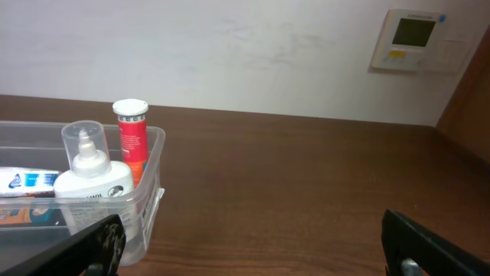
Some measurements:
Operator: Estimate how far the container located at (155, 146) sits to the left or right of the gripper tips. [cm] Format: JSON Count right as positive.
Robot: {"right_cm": -9.8}
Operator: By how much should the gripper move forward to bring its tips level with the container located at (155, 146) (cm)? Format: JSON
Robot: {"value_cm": 17.6}
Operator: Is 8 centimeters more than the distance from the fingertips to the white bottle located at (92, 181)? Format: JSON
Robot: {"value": false}
